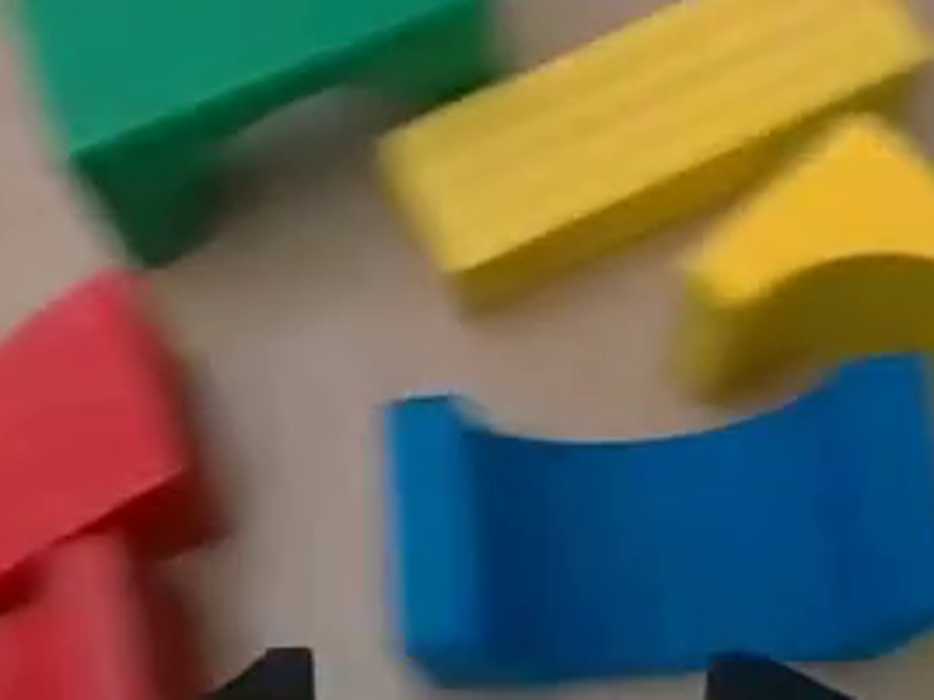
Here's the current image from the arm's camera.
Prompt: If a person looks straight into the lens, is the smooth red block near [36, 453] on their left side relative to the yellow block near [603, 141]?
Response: no

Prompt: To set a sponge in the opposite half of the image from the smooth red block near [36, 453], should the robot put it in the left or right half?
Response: right

